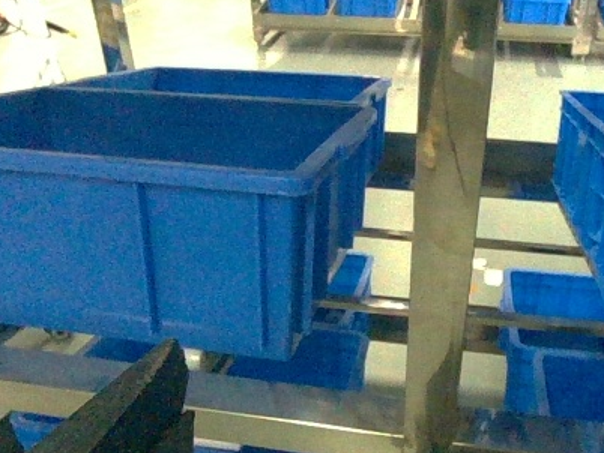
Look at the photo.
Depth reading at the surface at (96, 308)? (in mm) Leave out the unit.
566
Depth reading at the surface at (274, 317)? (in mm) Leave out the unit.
521
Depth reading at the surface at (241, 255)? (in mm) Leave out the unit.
501
